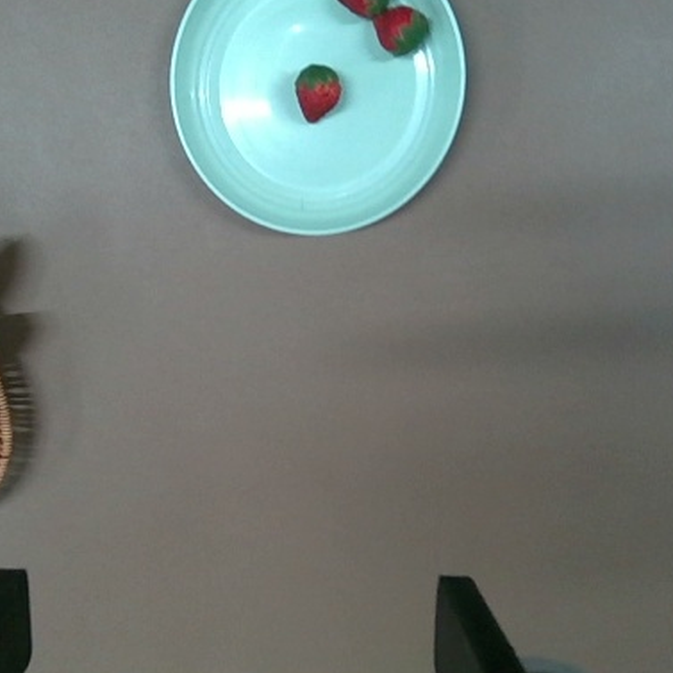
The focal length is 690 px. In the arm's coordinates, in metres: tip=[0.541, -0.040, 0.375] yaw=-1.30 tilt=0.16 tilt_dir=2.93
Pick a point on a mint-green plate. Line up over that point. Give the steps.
Mint-green plate: pixel (265, 16)
Spot straight below the gripper: (300, 320)
Gap right in the picture ≈ -0.021 m
Gap up in the picture ≈ 0.216 m
Picture right, in the arm's axes = (cos(yaw), sin(yaw)) = (cos(-1.30), sin(-1.30)) = (0.267, -0.964)
Picture up, in the arm's axes = (-sin(yaw), cos(yaw)) = (0.964, 0.267)
Move = gap right * picture right + gap up * picture up = -0.021 * (0.267, -0.964) + 0.216 * (0.964, 0.267) = (0.203, 0.078) m
Target = tip + move = (0.541, -0.040) + (0.203, 0.078) = (0.744, 0.038) m
Distance to move = sqrt(0.203^2 + 0.078^2) = 0.217 m
Lined up already (within 0.02 m)? 0.217 >= 0.02, so no
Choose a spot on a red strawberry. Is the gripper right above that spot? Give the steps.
Red strawberry: pixel (316, 86)
Spot straight below the gripper: (300, 320)
Gap right in the picture ≈ 0.015 m
Gap up in the picture ≈ 0.165 m
Picture right, in the arm's axes = (cos(yaw), sin(yaw)) = (cos(-1.30), sin(-1.30)) = (0.267, -0.964)
Picture up, in the arm's axes = (-sin(yaw), cos(yaw)) = (0.964, 0.267)
Move = gap right * picture right + gap up * picture up = 0.015 * (0.267, -0.964) + 0.165 * (0.964, 0.267) = (0.163, 0.030) m
Target = tip + move = (0.541, -0.040) + (0.163, 0.030) = (0.704, -0.010) m
Distance to move = sqrt(0.163^2 + 0.030^2) = 0.166 m
Lined up (within 0.02 m)? 0.166 >= 0.02, so no
